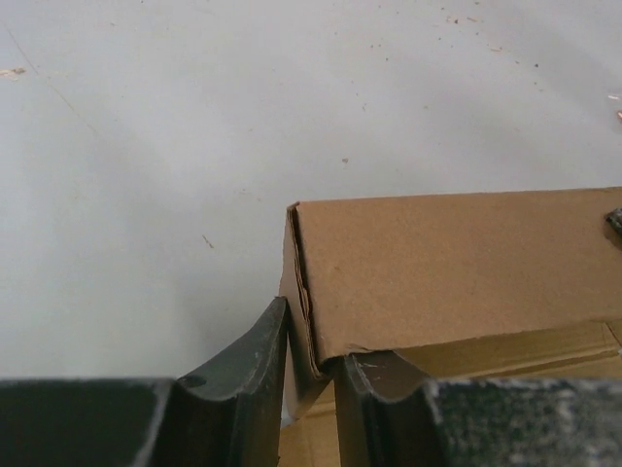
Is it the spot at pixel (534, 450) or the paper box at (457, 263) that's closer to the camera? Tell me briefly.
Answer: Should be the spot at pixel (534, 450).
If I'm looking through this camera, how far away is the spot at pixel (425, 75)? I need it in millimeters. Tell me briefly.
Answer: 308 mm from the camera.
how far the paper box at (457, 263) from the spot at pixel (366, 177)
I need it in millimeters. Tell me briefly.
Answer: Around 143 mm.
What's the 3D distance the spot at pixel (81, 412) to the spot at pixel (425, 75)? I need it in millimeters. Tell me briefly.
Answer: About 331 mm, straight-line.
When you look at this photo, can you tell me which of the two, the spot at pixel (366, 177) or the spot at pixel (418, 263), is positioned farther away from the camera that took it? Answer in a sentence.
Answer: That would be the spot at pixel (366, 177).
